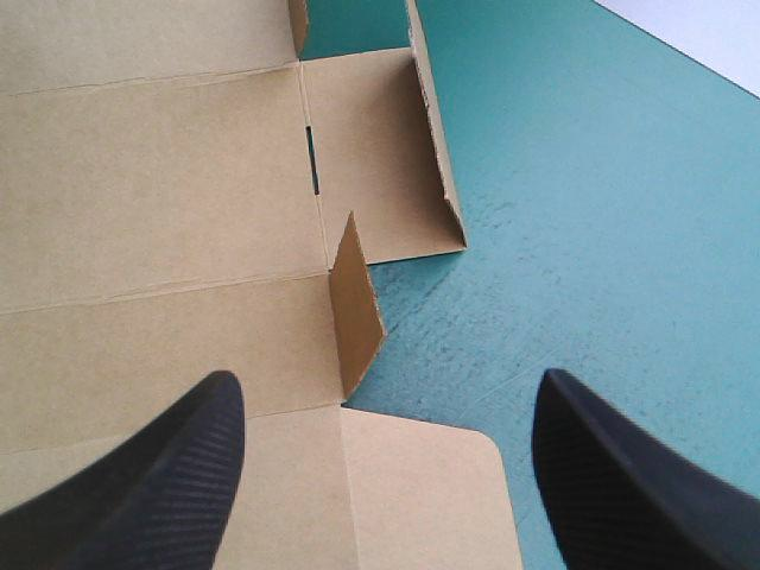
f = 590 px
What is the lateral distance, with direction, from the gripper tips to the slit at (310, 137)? Left by 2.2 inches.
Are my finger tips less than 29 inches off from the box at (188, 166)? Yes.
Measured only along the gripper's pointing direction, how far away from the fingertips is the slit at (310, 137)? Approximately 14.5 inches.
